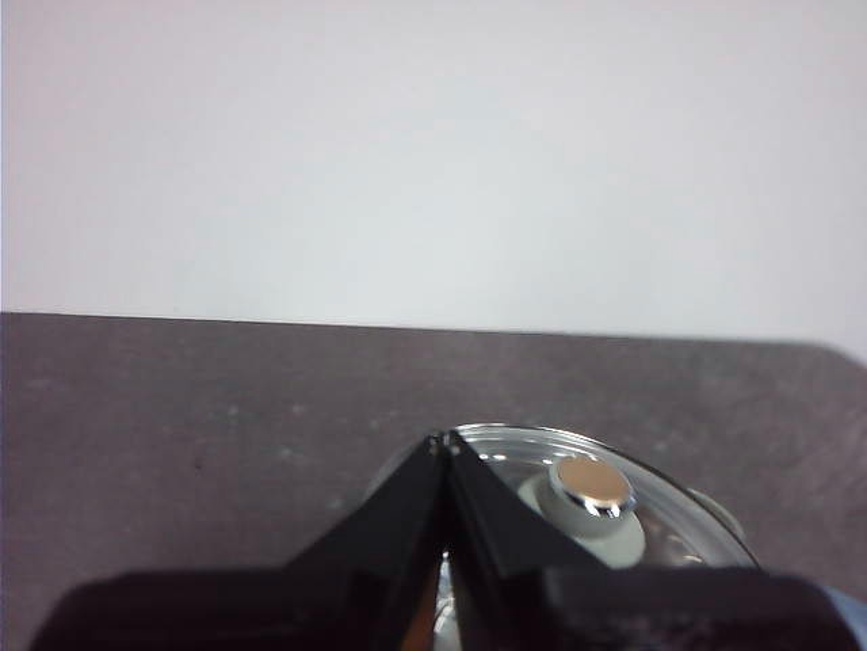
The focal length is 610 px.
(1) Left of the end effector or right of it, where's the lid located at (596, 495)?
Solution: Right
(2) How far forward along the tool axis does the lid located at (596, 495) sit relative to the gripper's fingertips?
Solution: Approx. 146 mm
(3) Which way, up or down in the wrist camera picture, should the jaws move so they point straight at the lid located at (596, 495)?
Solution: Down
